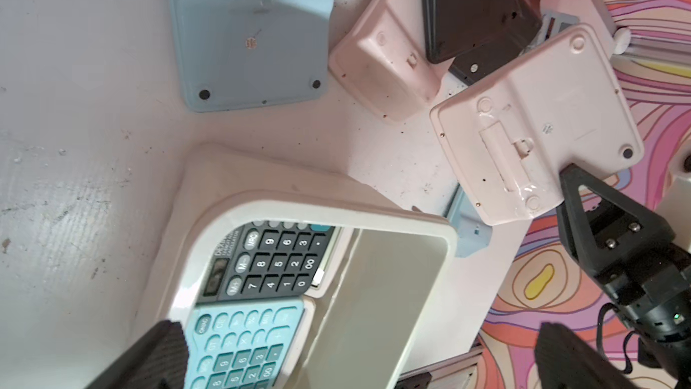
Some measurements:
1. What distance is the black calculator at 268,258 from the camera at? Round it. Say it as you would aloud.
thirty centimetres
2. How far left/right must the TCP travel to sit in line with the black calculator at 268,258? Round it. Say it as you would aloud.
ten centimetres left
